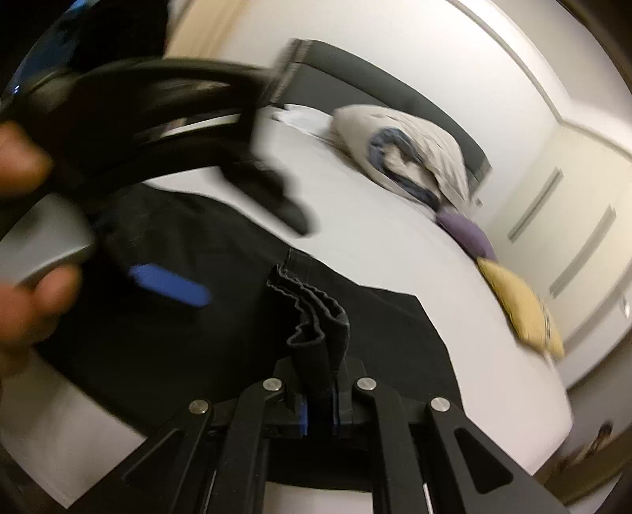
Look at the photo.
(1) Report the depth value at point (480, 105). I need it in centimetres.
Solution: Somewhere near 154.9cm.
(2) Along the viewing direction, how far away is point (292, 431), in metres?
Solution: Roughly 0.066m.
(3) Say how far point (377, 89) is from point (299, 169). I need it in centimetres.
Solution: Estimated: 164.2cm.
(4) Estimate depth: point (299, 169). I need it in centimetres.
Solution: I'd say 69.2cm.
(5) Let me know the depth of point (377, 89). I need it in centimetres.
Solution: 158.9cm or so.
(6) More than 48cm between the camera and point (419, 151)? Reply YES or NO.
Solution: YES
